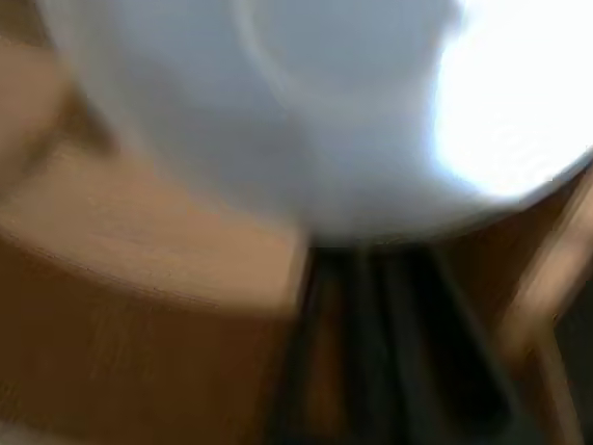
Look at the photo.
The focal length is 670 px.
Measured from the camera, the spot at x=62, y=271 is 31.9 cm away.
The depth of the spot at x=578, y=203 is 21.0 cm.
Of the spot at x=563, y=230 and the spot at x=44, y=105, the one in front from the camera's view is the spot at x=563, y=230.
